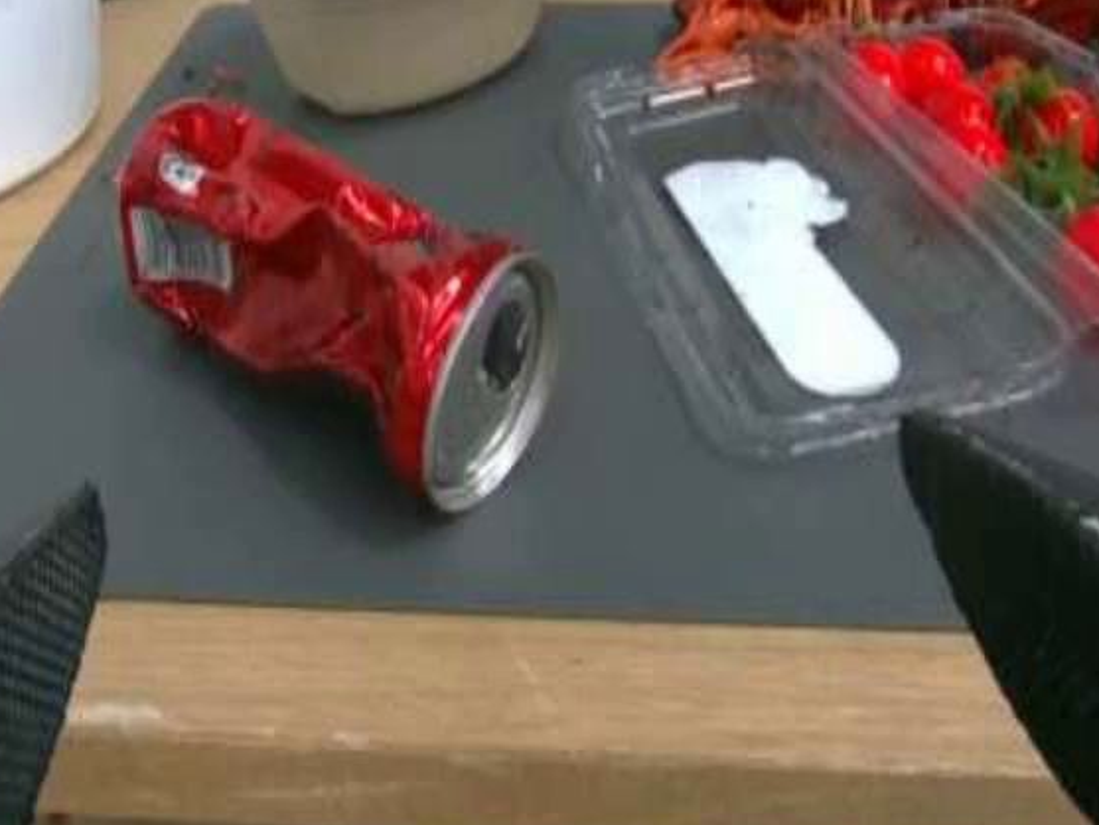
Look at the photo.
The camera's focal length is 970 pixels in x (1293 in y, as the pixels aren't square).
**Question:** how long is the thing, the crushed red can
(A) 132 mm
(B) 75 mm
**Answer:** (A) 132 mm

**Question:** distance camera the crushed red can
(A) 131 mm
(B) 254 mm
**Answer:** (B) 254 mm

